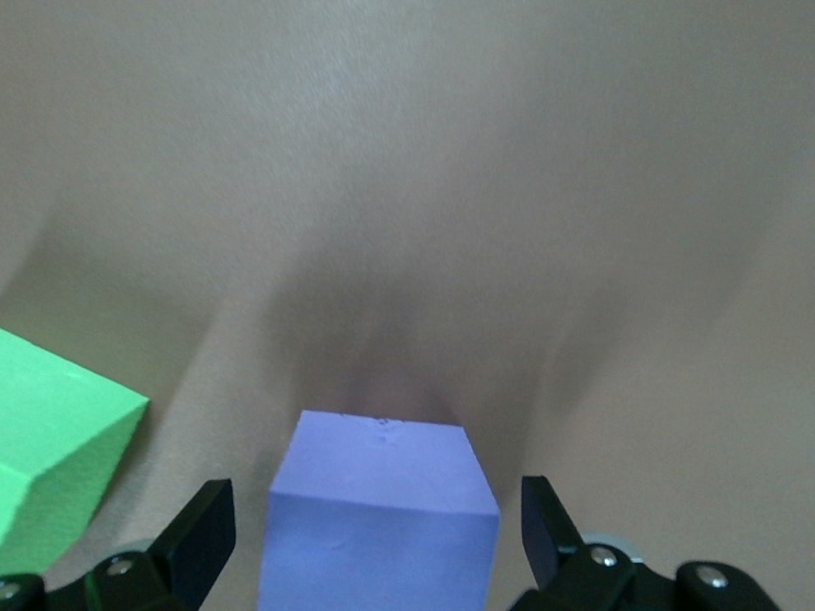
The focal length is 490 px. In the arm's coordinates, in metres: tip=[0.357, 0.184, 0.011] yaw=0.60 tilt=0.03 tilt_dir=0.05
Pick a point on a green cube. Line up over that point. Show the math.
Green cube: pixel (69, 420)
Going straight down, the gripper lands at: (378, 486)
Error right in the picture ≈ -0.091 m
Error up in the picture ≈ 0.030 m
Picture right, in the arm's axes = (cos(yaw), sin(yaw)) = (cos(0.60), sin(0.60)) = (0.825, 0.565)
Picture up, in the arm's axes = (-sin(yaw), cos(yaw)) = (-0.565, 0.825)
Move = error right · picture right + error up · picture up = -0.091 · (0.825, 0.565) + 0.030 · (-0.565, 0.825) = (-0.092, -0.027) m
Target = tip + move = (0.357, 0.184) + (-0.092, -0.027) = (0.265, 0.157) m
Length of the move = √((-0.092)² + (-0.027)²) = 0.096 m
Lined up before the move (within 0.02 m)? 0.096 ≥ 0.02, so no
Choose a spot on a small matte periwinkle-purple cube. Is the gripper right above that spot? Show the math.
Small matte periwinkle-purple cube: pixel (383, 518)
Going straight down, the gripper lands at: (378, 486)
Error right in the picture ≈ 0.002 m
Error up in the picture ≈ 0.012 m (measured parallel to the ground, though from here the point appears below the landing spot)
Picture right, in the arm's axes = (cos(yaw), sin(yaw)) = (cos(0.60), sin(0.60)) = (0.825, 0.565)
Picture up, in the arm's axes = (-sin(yaw), cos(yaw)) = (-0.565, 0.825)
Move = error right · picture right + error up · picture up = 0.002 · (0.825, 0.565) + 0.012 · (-0.565, 0.825) = (-0.005, 0.011) m
Target = tip + move = (0.357, 0.184) + (-0.005, 0.011) = (0.352, 0.195) m
Length of the move = √((-0.005)² + 0.011²) = 0.012 m
Lined up (within 0.02 m)? 0.012 < 0.02, so yes
